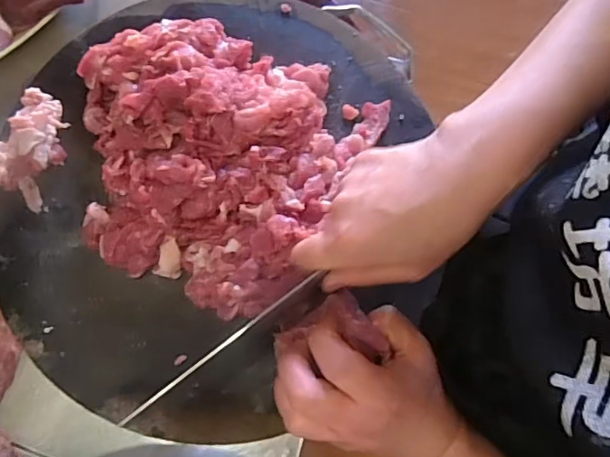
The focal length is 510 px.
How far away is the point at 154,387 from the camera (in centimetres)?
34.8

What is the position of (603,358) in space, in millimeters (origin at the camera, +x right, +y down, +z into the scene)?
(107, 46, 217)

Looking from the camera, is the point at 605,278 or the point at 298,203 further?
the point at 298,203

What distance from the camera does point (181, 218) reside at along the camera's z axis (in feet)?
1.127

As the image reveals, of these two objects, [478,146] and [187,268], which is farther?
[187,268]

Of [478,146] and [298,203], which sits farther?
[298,203]

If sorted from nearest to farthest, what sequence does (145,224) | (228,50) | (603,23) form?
(603,23)
(145,224)
(228,50)

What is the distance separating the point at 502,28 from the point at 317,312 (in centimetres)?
120.3

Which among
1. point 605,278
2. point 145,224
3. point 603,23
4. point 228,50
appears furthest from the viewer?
point 228,50

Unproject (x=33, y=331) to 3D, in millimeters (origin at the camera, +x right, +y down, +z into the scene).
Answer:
(-194, 74, 347)

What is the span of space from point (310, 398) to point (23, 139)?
0.269m

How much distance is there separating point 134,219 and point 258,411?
155 mm

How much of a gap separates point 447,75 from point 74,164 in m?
1.060

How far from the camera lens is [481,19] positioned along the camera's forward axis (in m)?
1.326

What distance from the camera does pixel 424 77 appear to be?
4.080 ft

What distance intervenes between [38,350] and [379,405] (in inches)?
9.05

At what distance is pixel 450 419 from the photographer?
1.154ft

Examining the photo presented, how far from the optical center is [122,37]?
0.353 metres

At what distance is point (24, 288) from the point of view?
351 mm

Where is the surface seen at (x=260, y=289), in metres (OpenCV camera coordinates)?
(-0.033, 0.041, 0.360)

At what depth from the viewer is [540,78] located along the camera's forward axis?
29.2cm

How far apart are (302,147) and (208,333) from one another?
0.148m

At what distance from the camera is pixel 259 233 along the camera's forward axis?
35.5 centimetres
